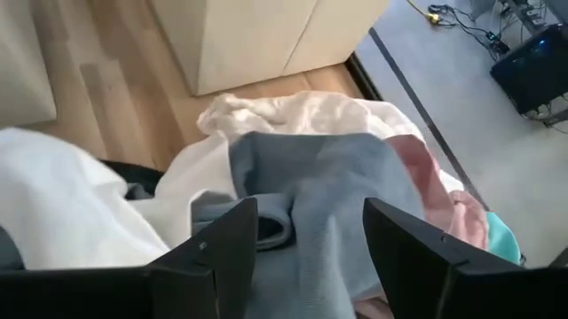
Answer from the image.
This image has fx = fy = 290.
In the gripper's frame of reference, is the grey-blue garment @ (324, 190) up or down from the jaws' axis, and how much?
3.1 centimeters down.

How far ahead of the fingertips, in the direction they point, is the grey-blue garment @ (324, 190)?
7.5 centimeters.

